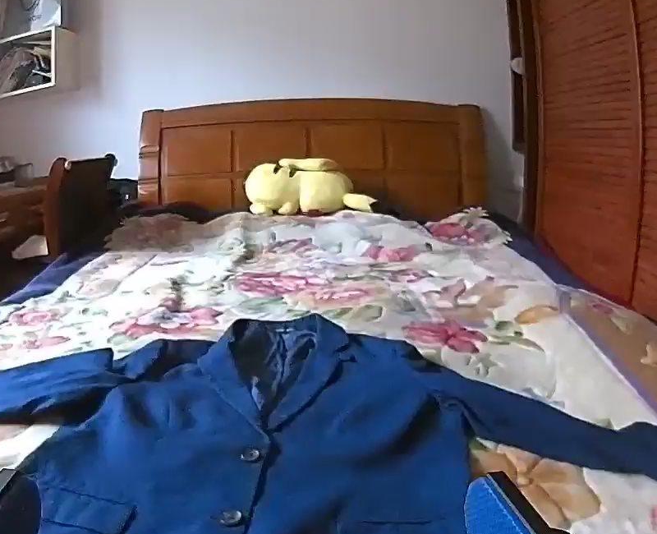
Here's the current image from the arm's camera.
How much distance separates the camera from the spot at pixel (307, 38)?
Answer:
The depth is 2.02 m.
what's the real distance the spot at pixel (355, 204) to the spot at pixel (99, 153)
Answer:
Roughly 1.21 m in a straight line.
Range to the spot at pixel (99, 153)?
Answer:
Looks like 2.12 m.
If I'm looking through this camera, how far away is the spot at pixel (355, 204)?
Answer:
Maybe 1.77 m.
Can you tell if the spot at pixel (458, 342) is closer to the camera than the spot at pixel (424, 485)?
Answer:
No
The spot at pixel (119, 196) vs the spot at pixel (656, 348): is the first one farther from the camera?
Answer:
Yes
